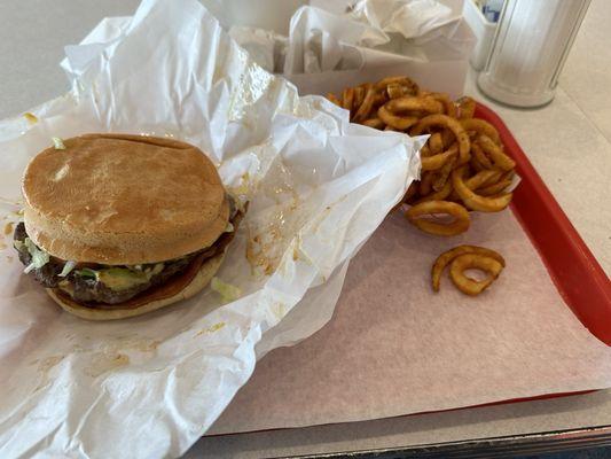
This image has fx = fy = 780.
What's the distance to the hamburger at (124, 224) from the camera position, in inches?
I'd estimate 15.5in.
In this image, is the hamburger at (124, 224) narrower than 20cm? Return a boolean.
True
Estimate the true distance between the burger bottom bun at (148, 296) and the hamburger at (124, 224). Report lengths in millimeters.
approx 42mm
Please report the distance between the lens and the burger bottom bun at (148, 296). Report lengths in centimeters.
41.0cm.
